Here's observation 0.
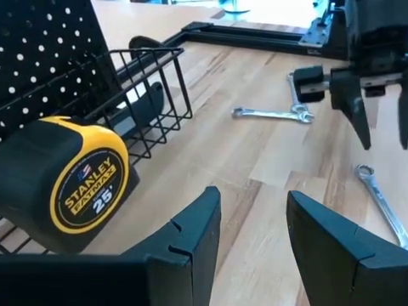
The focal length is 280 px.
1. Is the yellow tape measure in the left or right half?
Left
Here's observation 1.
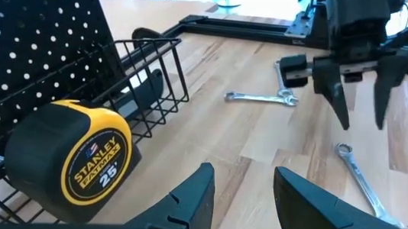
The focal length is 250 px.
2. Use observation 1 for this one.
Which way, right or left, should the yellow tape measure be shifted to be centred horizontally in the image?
Right
